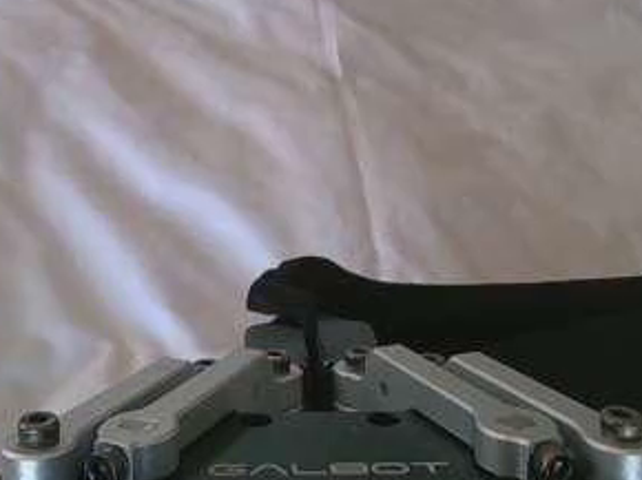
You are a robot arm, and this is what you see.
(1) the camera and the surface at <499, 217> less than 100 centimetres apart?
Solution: yes
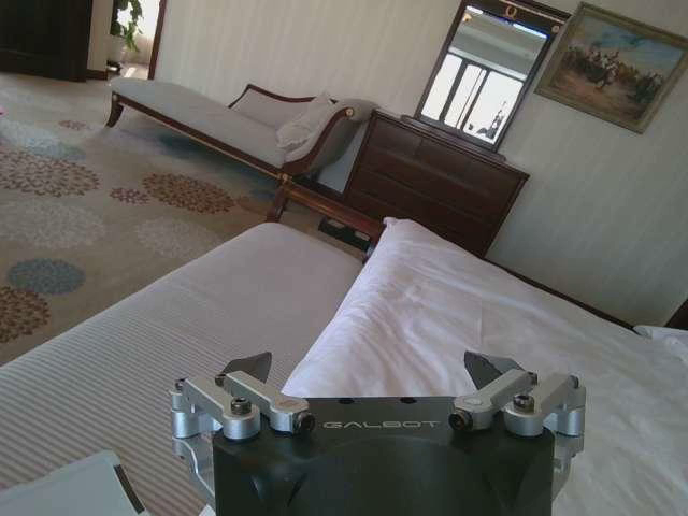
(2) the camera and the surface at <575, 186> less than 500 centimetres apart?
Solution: yes
